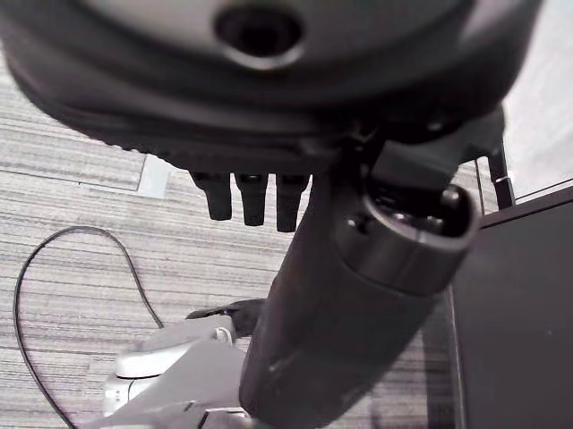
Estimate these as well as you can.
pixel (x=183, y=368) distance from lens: 17.5 cm.
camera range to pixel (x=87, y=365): 48.8 cm.
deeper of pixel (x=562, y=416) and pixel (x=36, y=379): Pixel (x=36, y=379).
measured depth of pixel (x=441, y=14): 3.6 cm.
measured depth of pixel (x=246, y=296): 59.4 cm.
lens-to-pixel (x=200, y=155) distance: 6.1 cm.
